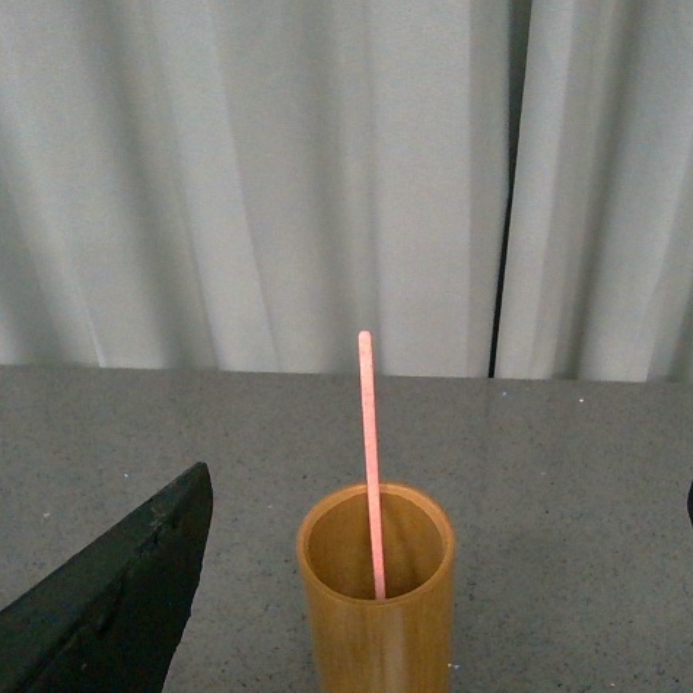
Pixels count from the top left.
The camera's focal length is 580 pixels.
The in-plane displacement between the gripper axis and the holder at pixel 382,642 amounts to 13 millimetres left and 180 millimetres down.
